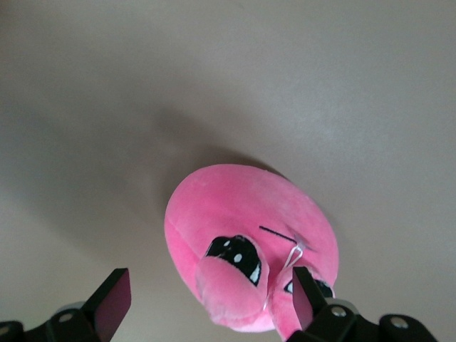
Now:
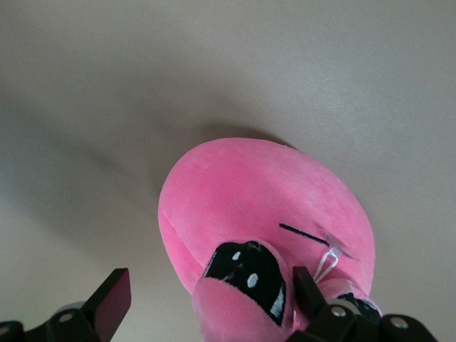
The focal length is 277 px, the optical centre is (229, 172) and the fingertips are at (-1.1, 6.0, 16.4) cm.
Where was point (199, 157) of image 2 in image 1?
[199, 178]
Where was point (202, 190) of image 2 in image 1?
[201, 202]
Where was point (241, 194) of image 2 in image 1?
[231, 205]
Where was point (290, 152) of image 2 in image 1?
[269, 175]
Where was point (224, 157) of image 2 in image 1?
[218, 178]
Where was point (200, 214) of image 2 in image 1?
[199, 219]
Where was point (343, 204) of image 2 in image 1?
[309, 215]
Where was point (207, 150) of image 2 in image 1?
[205, 173]
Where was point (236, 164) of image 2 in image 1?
[228, 183]
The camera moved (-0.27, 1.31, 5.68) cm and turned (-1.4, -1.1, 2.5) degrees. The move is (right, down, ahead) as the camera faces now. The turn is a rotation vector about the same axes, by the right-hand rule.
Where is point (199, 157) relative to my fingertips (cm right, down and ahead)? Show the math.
Match in image 1: (199, 178)
Lens distortion: small
Corrected for the turn = (199, 178) rotated by (1.4, 1.1, -2.5) degrees = (205, 172)
Shift in y = 172 - 157 = 15 px
Pixels from centre = 172 - 172 = 0 px
Depth = (focal length × move down - pixels from centre × move ahead) / shift = (277 × 1.31 - 0 × 5.68) / 15 = (362.87 - 0) / 15 = 362.87 / 15 = 24.2 cm
Right of the camera = (x - centre x) × depth / focal length = (199 - 229) × 24.2 / 277 = -2.6 cm
Down from the camera = (y - centre y) × depth / focal length = (157 - 172) × 24.2 / 277 = -1.3 cm
From the fingertips = (right, down, depth) - fingertips = (-2.6, -1.3, 24.2) - (-1.1, 6.0, 16.4) = (-1.5, -7.3, 7.8) cm
Is that point where the fingertips would close? no
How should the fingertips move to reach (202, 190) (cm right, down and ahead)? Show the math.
Match in image 1: (201, 202)
Lens distortion: small
Corrected for the turn = (201, 202) rotated by (1.4, 1.1, -2.5) degrees = (208, 196)
Shift in x = 208 - 202 = 6 px, too small to triangulate
Depth ≈ 23.5 cm
Right of the camera = (x - centre x) × depth / focal length = (202 - 229) × 23.5 / 277 = -2.3 cm
Down from the camera = (y - centre y) × depth / focal length = (190 - 172) × 23.5 / 277 = 1.5 cm
From the fingertips = (right, down, depth) - fingertips = (-2.3, 1.5, 23.5) - (-1.1, 6.0, 16.4) = (-1.2, -4.5, 7.1) cm
Is that point where the fingertips would close? no
